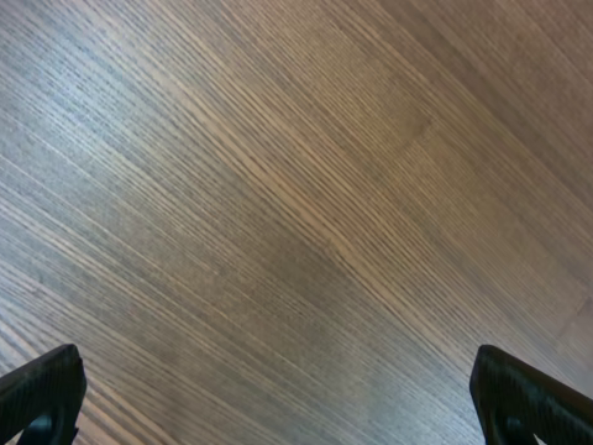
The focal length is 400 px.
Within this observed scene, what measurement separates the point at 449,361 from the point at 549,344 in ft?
0.248

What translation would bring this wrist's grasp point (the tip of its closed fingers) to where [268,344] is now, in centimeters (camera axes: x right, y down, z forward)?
(-1.0, 3.0, 11.6)

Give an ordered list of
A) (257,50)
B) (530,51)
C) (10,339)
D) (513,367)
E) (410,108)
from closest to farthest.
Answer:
(513,367) < (10,339) < (257,50) < (410,108) < (530,51)

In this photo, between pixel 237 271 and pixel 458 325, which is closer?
pixel 237 271

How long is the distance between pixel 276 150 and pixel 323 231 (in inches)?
1.99

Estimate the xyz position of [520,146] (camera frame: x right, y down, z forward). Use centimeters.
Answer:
(14.1, -4.8, 25.7)

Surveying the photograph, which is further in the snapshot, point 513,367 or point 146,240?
point 146,240

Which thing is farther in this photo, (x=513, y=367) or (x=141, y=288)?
(x=141, y=288)

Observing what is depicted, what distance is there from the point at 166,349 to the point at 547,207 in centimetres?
24.7

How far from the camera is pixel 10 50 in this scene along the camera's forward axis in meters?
0.177

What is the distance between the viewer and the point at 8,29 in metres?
0.176

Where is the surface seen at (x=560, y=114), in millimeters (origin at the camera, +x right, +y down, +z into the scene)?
(172, -71, 266)

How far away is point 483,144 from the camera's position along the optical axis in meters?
0.249

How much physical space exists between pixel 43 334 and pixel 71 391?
115 mm

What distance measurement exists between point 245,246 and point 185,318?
0.153 ft

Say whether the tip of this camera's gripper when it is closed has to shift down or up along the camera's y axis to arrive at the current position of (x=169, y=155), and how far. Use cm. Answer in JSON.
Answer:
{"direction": "up", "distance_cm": 6.7}

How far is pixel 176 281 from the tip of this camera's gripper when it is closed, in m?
0.117

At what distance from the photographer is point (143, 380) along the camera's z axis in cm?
19.3

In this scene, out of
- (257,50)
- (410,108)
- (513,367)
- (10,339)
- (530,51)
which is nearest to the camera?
(513,367)

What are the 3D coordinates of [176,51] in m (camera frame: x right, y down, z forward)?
(-0.060, -0.085, 0.198)

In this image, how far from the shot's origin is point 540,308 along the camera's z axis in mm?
262

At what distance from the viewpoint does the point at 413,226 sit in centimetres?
23.5

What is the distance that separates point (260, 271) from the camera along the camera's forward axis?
0.210 meters

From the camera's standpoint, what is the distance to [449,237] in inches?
9.53

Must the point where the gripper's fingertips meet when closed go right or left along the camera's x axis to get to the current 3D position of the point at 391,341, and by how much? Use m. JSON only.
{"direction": "right", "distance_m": 0.058}

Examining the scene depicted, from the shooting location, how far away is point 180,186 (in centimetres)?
19.8

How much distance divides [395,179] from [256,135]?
0.084 metres
